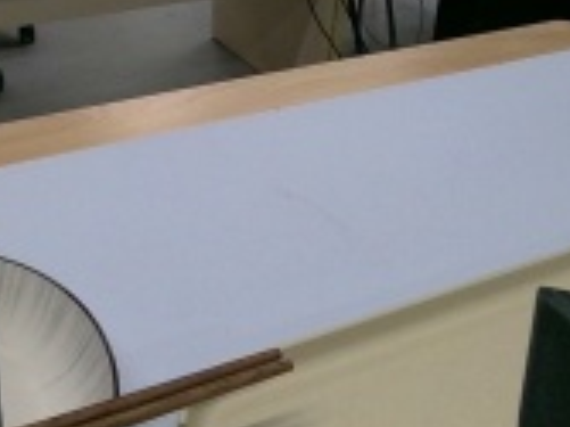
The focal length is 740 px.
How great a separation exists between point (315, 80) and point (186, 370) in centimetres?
34.7

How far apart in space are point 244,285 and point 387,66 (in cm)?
33.4

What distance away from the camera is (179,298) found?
338mm

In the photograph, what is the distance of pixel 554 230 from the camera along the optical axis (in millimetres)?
417

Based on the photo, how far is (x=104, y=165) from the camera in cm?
43.4

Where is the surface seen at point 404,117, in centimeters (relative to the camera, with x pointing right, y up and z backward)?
(7.7, 6.2, -51.7)

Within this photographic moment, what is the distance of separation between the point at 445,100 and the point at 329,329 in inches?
11.06

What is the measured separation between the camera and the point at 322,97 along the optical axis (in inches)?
22.49

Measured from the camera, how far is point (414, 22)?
1980 millimetres

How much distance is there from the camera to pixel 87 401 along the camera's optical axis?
257 mm

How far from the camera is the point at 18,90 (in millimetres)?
1823

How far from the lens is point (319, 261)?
37.4 cm

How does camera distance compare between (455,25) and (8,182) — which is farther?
(455,25)

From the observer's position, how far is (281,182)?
1.424ft

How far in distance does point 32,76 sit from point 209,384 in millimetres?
1803

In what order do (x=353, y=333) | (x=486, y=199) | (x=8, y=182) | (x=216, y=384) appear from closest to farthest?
(x=216, y=384), (x=353, y=333), (x=8, y=182), (x=486, y=199)

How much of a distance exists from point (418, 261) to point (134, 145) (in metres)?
0.19

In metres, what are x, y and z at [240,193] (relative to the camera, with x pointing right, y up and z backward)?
(-0.026, 0.011, -0.421)

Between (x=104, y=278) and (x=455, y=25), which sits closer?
(x=104, y=278)

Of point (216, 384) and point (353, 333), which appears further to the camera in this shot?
point (353, 333)

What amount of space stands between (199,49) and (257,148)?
1.71 meters

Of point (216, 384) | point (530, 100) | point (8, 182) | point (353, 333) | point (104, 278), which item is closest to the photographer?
point (216, 384)

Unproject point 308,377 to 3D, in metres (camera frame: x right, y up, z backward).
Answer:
(0.009, -0.067, -0.301)
